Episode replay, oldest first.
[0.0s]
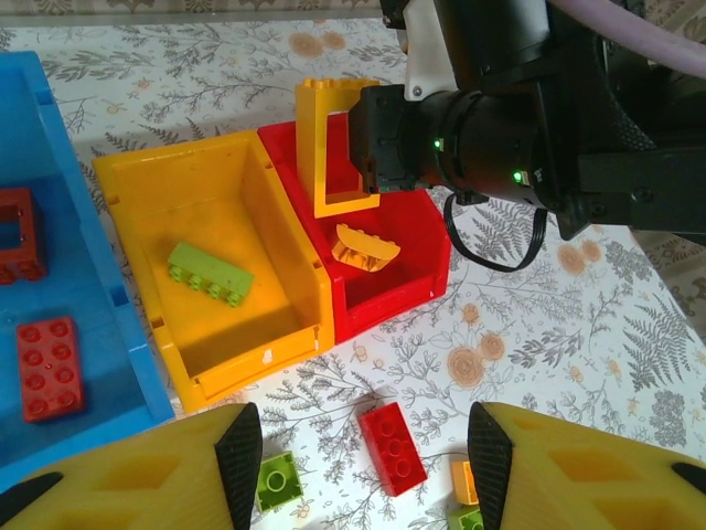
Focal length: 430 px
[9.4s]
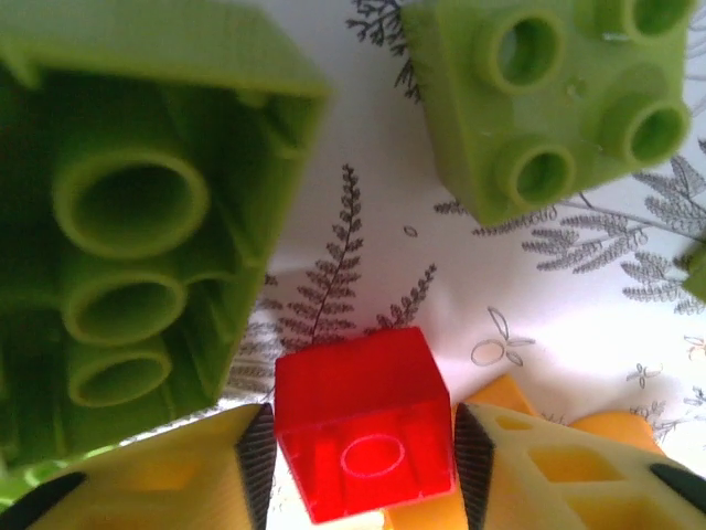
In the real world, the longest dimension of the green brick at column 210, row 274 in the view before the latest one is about 6.5 centimetres.
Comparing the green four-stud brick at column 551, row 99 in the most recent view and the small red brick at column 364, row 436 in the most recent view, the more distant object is the small red brick.
